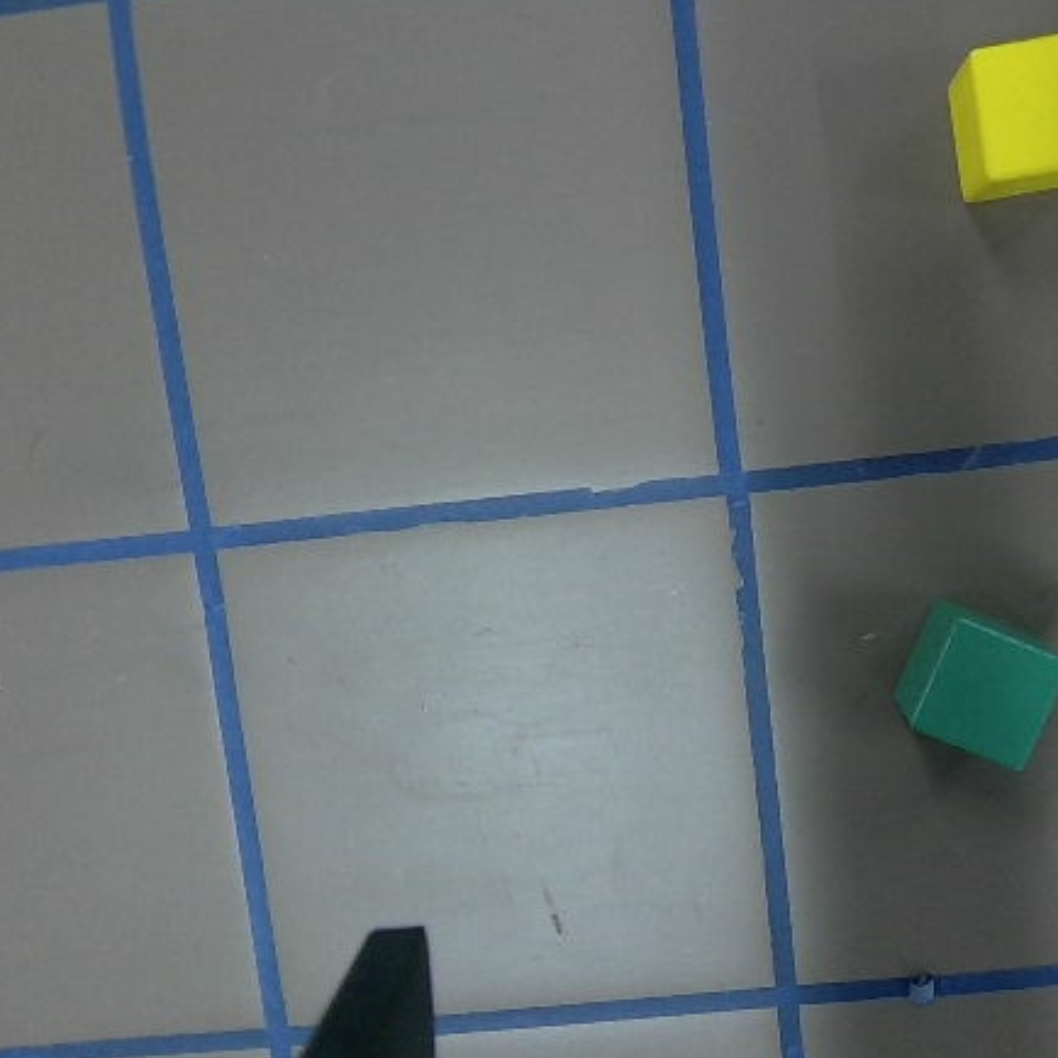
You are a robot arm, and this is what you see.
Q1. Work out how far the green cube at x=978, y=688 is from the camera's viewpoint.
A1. approx. 45.1cm

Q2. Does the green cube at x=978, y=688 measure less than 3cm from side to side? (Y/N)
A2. N

